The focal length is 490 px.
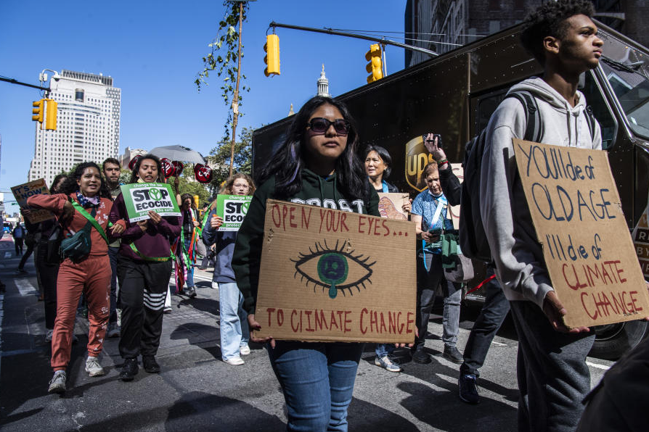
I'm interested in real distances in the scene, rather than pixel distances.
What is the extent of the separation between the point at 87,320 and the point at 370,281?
6.60m

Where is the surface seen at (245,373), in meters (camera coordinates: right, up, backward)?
(-0.76, -1.52, -4.68)

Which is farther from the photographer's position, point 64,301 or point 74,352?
point 74,352

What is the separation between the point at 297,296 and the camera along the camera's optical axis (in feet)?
6.60

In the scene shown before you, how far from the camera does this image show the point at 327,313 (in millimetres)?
2041

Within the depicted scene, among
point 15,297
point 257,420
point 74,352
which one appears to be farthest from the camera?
point 15,297

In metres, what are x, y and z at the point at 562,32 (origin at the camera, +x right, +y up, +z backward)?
(1.06, 0.82, -2.16)

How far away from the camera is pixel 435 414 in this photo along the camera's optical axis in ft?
11.6

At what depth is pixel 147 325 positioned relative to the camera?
4.73 metres

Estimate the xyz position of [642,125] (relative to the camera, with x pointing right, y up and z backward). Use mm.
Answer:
(3286, 940, -4997)

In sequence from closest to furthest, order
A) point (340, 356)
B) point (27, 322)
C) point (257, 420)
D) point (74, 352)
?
point (340, 356) → point (257, 420) → point (74, 352) → point (27, 322)

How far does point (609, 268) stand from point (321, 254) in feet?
3.79

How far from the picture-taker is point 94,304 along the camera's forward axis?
465cm

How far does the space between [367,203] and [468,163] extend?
52 cm

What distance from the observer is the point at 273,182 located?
2.27 m

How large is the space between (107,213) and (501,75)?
4750 mm

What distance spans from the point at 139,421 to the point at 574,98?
3.46 m

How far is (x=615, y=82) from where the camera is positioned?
5.15 m

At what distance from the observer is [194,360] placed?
516 cm

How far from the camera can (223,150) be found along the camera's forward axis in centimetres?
5074

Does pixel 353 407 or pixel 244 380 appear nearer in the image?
pixel 353 407

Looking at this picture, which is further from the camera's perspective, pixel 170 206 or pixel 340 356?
pixel 170 206

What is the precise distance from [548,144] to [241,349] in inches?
172
